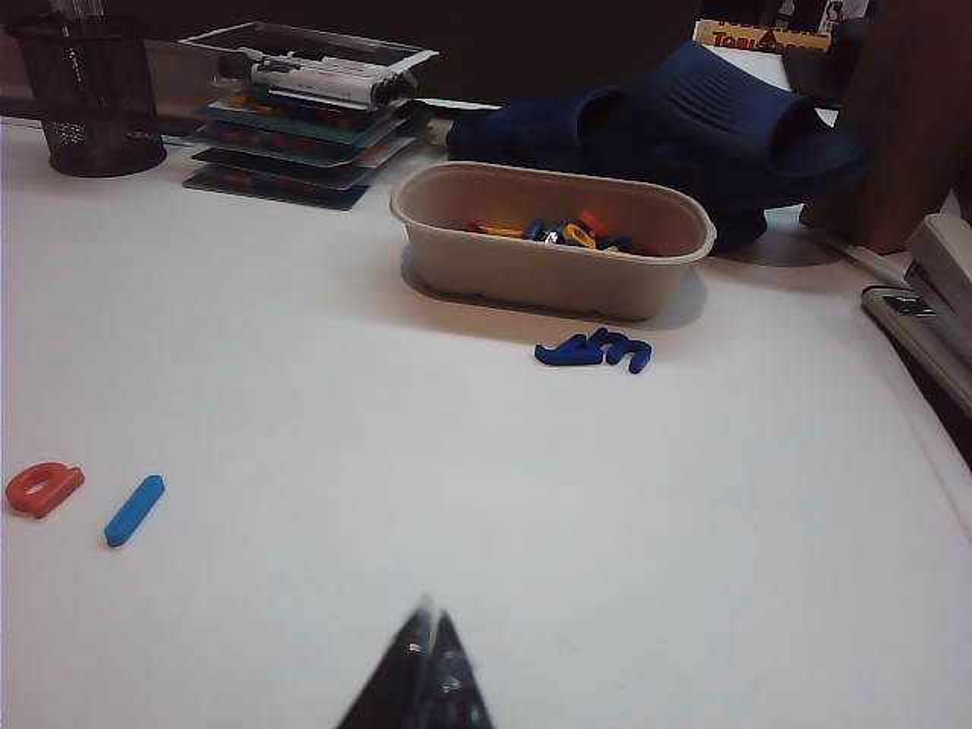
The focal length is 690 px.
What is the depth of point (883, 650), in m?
0.243
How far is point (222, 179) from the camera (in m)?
0.534
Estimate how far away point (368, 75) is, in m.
0.536
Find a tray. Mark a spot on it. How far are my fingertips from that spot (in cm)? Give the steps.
Where the fingertips would meet: at (430, 631), depth ~ 9.6 cm
Tray: at (553, 251), depth ~ 37.3 cm
Forward = object depth - fingertip depth = 37.3 - 9.6 = 27.7 cm
Right of the fingertips ~ 4.1 cm
Down from the fingertips ~ -9.7 cm
Total distance = sqrt(forward**2 + right**2 + down**2) = sqrt(27.7**2 + 4.1**2 + (-9.7)**2) = 29.6 cm
